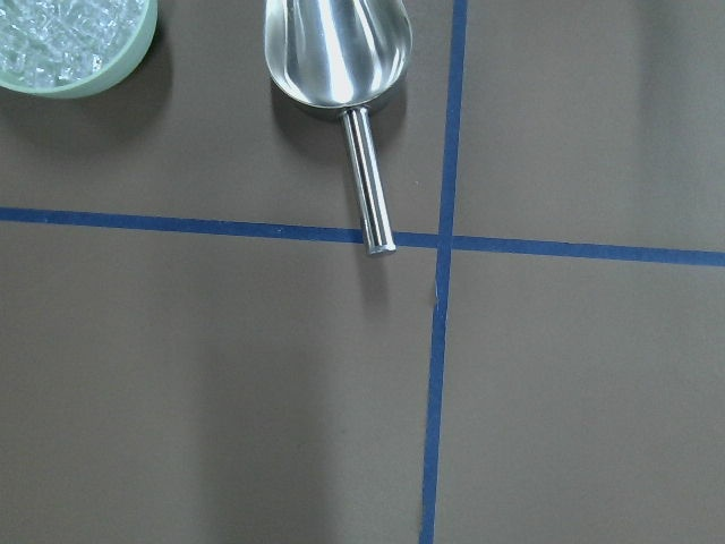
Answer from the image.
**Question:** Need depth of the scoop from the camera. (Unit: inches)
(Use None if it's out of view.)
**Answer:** The scoop sits about 14.0 inches away.

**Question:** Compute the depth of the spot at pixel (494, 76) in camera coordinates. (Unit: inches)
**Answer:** Maybe 14.8 inches.

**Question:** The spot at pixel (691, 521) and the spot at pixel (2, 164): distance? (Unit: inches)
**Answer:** approx 21.7 inches

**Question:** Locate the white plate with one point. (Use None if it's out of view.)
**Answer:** None

